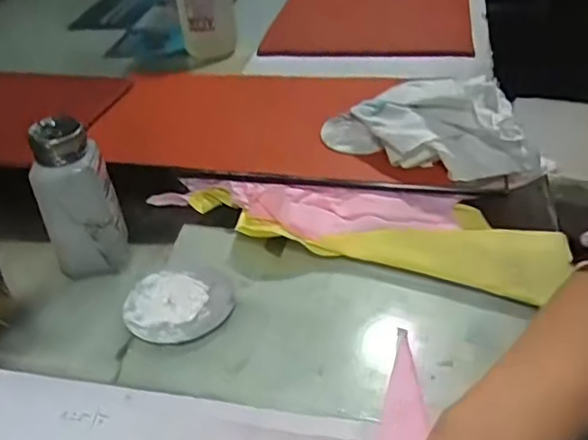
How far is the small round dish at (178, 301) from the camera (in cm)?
46.7
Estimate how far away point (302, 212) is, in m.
0.512
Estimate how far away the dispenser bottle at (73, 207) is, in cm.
46.9
